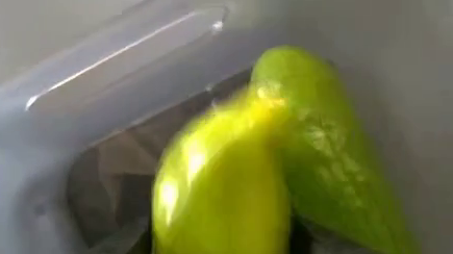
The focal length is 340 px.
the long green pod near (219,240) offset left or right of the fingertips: Left 0.3 cm.
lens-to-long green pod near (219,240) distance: 9.0 cm.
